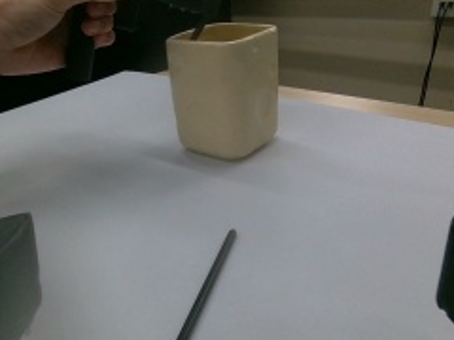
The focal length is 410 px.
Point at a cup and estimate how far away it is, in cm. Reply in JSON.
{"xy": [224, 63], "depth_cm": 33.6}
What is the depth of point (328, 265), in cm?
25.6
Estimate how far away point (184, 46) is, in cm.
35.1
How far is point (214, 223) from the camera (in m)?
0.307
